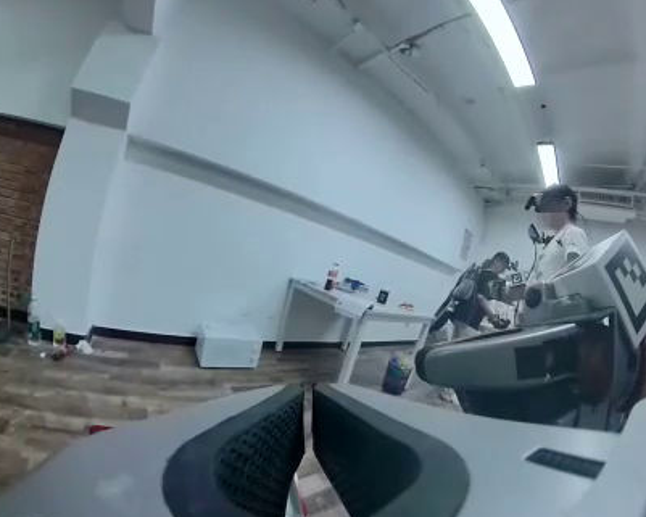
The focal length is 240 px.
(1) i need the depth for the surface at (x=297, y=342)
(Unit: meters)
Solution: 2.437 m
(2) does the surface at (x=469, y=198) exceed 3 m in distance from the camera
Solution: yes
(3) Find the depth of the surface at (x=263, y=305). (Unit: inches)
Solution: 84.8 in
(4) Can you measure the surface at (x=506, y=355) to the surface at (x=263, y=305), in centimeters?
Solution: 216.3 cm
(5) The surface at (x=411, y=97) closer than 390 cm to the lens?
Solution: yes
